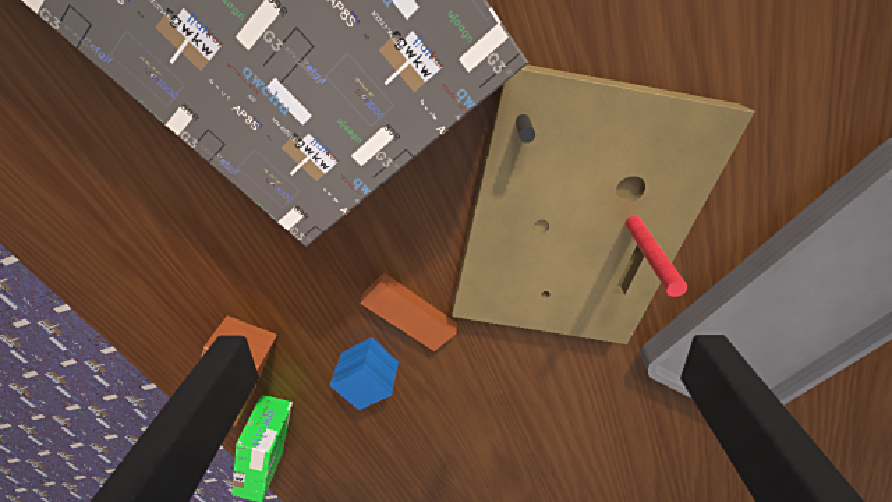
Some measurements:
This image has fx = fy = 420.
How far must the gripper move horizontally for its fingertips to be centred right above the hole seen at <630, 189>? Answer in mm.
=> 86 mm
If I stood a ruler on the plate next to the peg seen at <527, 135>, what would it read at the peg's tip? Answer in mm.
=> 22 mm
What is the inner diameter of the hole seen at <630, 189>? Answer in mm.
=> 15 mm
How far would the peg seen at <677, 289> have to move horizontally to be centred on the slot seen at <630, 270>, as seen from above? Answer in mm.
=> 33 mm
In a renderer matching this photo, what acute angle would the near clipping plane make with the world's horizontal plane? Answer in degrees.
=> 33°
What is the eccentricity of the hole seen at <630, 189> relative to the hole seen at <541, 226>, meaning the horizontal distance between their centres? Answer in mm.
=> 50 mm
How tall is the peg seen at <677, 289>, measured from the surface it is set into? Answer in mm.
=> 60 mm
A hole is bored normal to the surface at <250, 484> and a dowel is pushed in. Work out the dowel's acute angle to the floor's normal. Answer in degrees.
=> 0°
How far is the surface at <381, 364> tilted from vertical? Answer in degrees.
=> 0°
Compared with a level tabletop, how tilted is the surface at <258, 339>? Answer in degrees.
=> 90°
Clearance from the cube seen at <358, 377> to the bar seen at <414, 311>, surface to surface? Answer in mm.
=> 30 mm
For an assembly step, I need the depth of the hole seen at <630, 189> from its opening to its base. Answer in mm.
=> 6 mm
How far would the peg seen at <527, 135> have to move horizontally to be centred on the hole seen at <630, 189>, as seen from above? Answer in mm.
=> 69 mm
